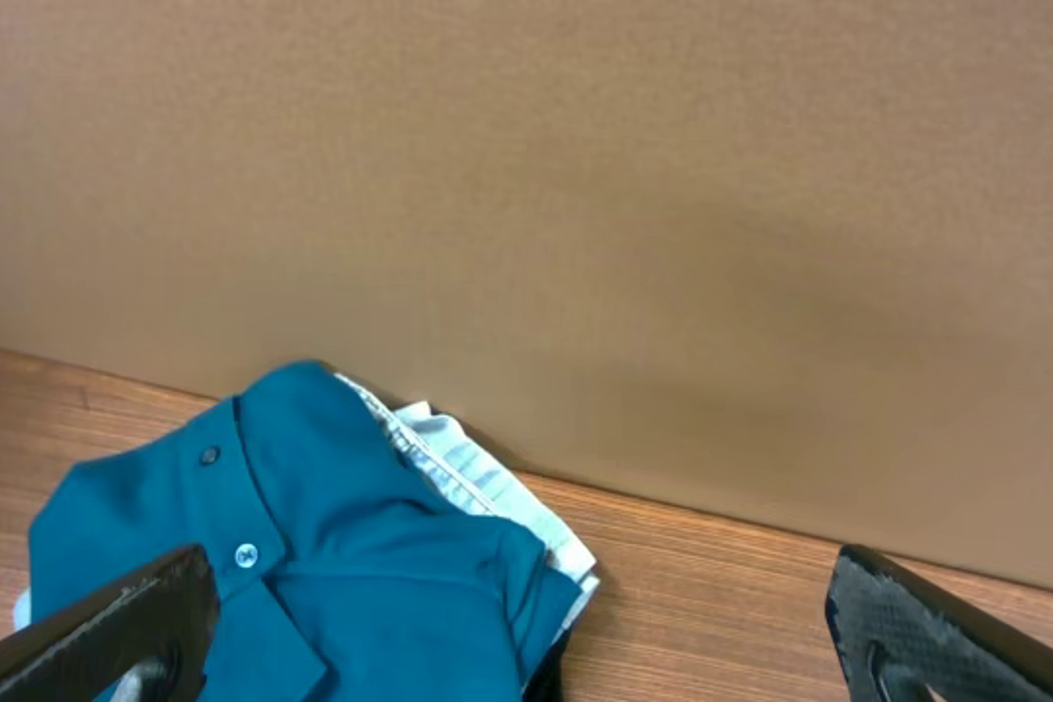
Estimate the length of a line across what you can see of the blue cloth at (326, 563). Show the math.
Physical span ~ 26.3 cm
Opposite edges: (106, 458), (537, 663)
Span in pixels = sqrt((537 - 106)**2 + (663 - 458)**2) = 477 px
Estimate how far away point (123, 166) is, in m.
0.291
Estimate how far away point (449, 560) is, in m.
0.329
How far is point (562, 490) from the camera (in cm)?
47.3
